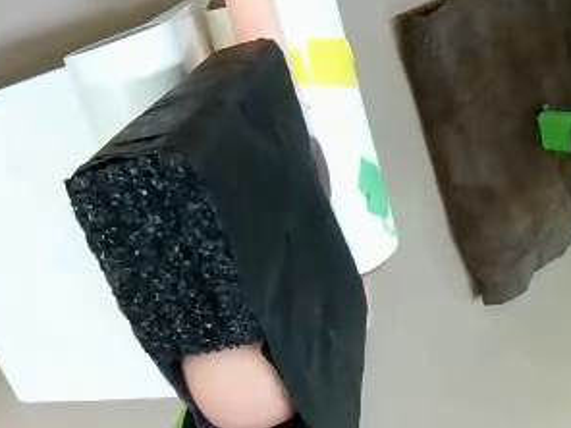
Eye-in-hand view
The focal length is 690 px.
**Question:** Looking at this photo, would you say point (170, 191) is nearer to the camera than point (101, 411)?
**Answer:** yes

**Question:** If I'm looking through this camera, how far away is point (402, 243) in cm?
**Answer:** about 33.1 cm

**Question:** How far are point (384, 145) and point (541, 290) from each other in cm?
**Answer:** about 15.8 cm

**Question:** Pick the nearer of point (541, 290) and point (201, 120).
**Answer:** point (201, 120)

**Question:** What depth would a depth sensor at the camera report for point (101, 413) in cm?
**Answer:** about 25.5 cm

